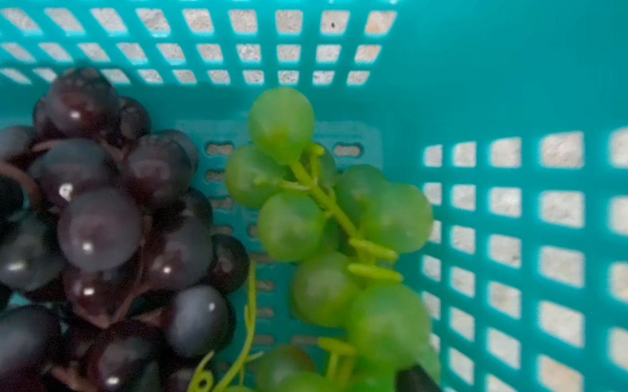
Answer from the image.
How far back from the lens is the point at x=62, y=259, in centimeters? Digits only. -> 10
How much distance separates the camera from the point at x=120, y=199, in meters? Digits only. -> 0.09
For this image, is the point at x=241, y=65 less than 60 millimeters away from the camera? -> no
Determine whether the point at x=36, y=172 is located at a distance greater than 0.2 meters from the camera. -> no
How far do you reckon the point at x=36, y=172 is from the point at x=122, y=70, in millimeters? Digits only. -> 45
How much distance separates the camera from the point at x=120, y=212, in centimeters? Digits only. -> 9
